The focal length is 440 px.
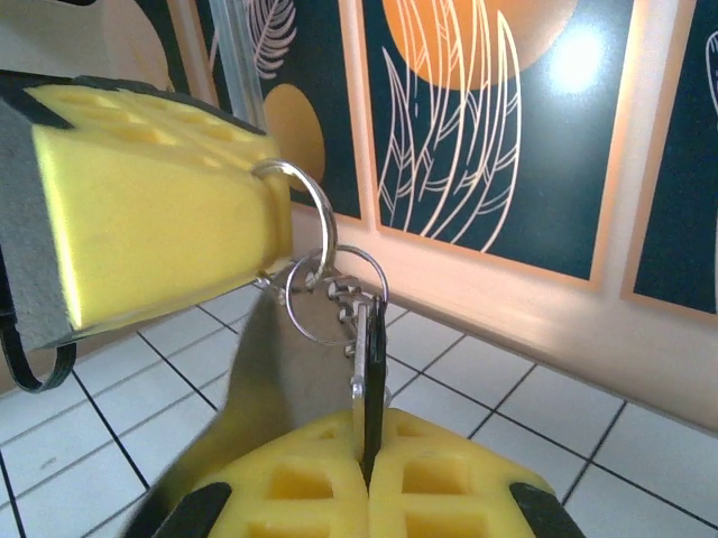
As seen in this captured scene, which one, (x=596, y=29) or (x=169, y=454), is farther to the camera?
(x=169, y=454)

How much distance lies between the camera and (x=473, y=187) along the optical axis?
0.54 metres

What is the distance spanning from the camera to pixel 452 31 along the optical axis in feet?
1.56

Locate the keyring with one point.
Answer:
(313,213)

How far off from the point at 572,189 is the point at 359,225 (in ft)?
1.13

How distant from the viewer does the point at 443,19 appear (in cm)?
47.8

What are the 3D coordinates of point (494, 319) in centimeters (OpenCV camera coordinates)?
(18.2, 6.2, 59.4)

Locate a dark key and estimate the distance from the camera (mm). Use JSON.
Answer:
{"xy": [374, 359], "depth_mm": 69}

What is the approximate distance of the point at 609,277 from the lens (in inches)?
18.12

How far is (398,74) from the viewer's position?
1.794 feet

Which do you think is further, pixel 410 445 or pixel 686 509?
pixel 686 509

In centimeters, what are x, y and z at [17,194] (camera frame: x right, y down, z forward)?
(-6.0, -1.4, 7.7)

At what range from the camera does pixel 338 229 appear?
76.0 cm

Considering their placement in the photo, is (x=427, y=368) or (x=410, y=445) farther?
(x=427, y=368)

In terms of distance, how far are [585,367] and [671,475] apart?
0.15m

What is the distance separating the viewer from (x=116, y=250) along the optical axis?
0.07m

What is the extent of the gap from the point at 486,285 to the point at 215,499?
553 mm

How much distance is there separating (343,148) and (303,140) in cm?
9.7

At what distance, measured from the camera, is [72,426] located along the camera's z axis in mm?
524
